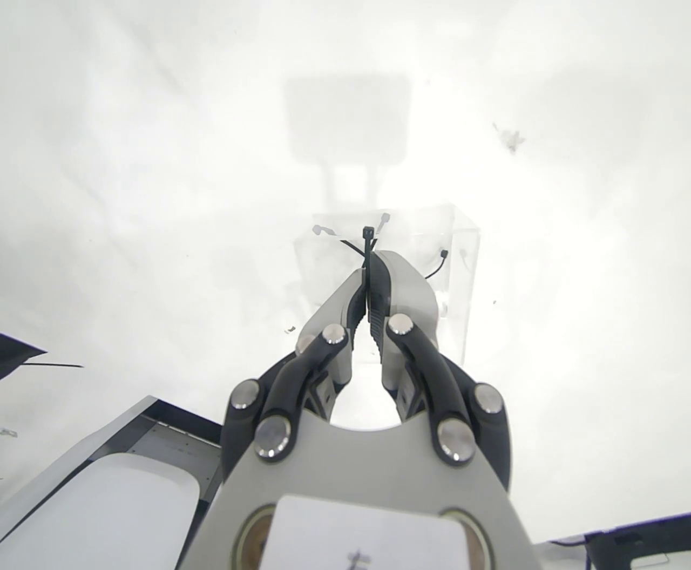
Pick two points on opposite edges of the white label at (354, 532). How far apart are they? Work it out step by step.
Actual span ≈ 3.6 cm
Edge pixels: (269, 532), (464, 532)
Apparent span = 464 − 269 = 195 px
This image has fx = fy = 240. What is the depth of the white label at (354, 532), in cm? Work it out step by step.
Depth = focal length × actual span / apparent span = 240 × 3.6 / 195 = 4.4 cm
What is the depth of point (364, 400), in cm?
24.8
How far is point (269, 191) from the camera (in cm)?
15.3
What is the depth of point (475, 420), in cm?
6.4
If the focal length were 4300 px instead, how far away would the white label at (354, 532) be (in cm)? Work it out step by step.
Depth = focal length × actual span / apparent span = 4300 × 3.6 / 195 = 79.4 cm
